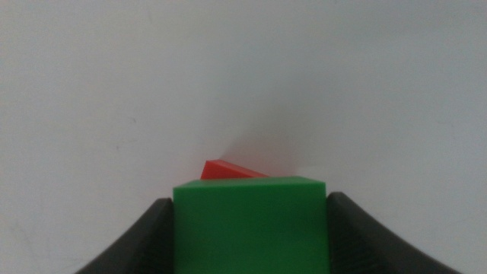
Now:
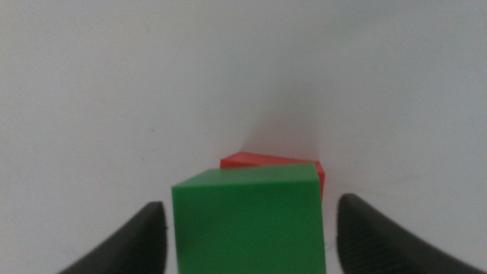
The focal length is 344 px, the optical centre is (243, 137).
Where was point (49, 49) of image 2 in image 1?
[47, 13]
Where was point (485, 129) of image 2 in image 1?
[447, 179]
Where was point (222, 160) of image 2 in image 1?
[207, 162]
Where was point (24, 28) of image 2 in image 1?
out of view
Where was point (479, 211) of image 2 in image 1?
[429, 252]
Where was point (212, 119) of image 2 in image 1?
[201, 119]
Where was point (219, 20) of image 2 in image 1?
[228, 25]
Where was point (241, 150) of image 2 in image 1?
[223, 155]
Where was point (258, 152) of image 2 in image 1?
[239, 160]
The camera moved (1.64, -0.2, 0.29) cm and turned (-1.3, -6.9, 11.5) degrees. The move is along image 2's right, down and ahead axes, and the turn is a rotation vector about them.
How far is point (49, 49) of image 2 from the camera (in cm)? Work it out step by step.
In image 1: (47, 13)
Lens distortion: small
Corrected for the turn = (47, 13) rotated by (1.3, 6.9, -11.5) degrees = (77, 48)
Shift in x = 77 - 49 = 28 px
Pixels from centre = 77 - 243 = -166 px
Depth = (focal length × move right - pixels from centre × move ahead) / shift = (344 × 1.64 - (-166) × 0.29) / 28 = (564.16 - (-48.14)) / 28 = 612.3 / 28 = 21.9 cm
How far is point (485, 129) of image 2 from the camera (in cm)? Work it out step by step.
In image 1: (447, 179)
Lens distortion: small
Corrected for the turn = (447, 179) rotated by (1.3, 6.9, -11.5) degrees = (511, 125)
Shift in x = 511 - 485 = 26 px
Pixels from centre = 511 - 243 = 268 px
Depth = (focal length × move right - pixels from centre × move ahead) / shift = (344 × 1.64 - 268 × 0.29) / 26 = (564.16 - 77.72) / 26 = 486.44 / 26 = 18.7 cm
